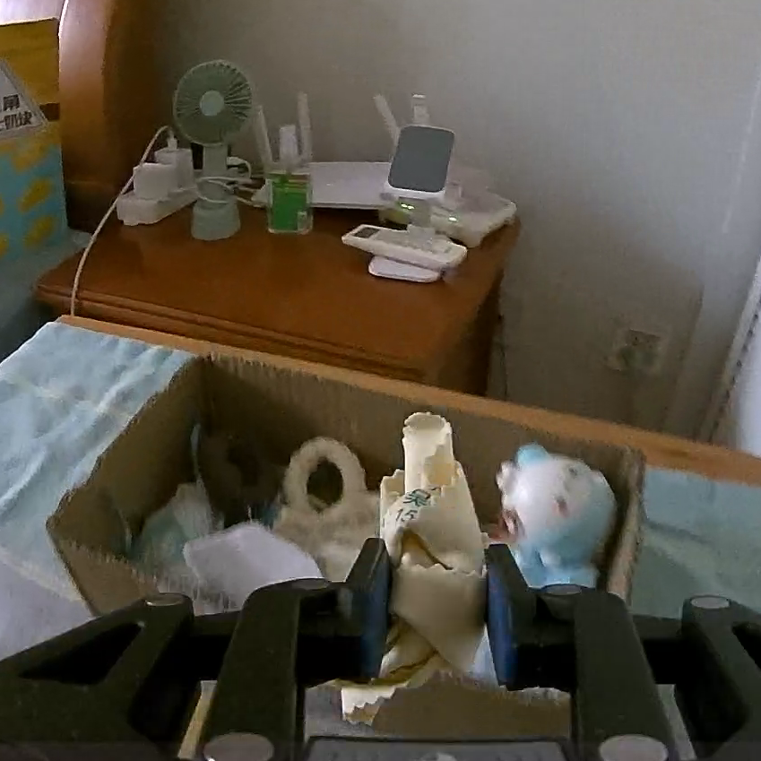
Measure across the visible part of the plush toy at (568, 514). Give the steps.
Actual span ≈ 4.8 cm
Edge pixels: (502, 516), (614, 514)
Apparent span = √((614 − 502)² + (516 − 514)²) = 112 px
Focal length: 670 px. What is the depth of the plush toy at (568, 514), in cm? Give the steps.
Depth = focal length × actual span / apparent span = 670 × 4.8 / 112 = 28.7 cm
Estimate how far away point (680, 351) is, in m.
0.932
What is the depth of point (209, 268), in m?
0.686
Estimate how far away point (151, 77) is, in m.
0.789
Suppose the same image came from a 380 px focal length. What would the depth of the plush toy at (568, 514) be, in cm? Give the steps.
Depth = focal length × actual span / apparent span = 380 × 4.8 / 112 = 16.3 cm
